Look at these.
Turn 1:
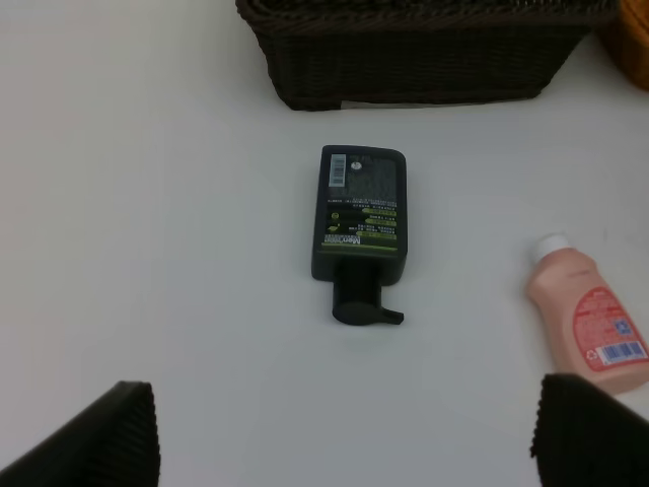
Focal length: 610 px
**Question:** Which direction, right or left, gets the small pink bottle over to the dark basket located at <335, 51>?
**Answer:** left

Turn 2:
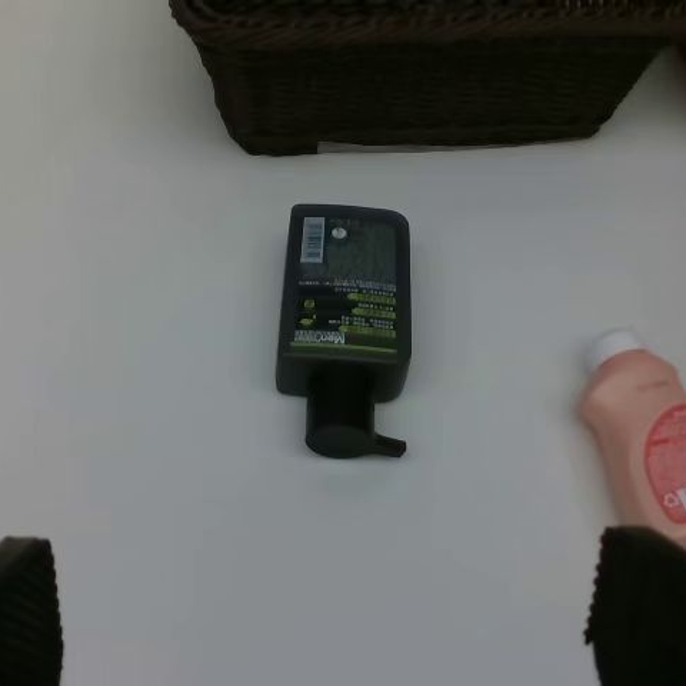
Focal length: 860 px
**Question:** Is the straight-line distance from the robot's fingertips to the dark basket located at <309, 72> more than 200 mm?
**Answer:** Yep

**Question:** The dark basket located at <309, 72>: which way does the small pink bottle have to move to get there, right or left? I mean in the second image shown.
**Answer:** left

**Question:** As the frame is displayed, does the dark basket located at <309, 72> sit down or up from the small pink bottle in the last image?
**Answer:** up

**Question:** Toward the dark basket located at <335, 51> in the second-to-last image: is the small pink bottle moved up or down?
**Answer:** up

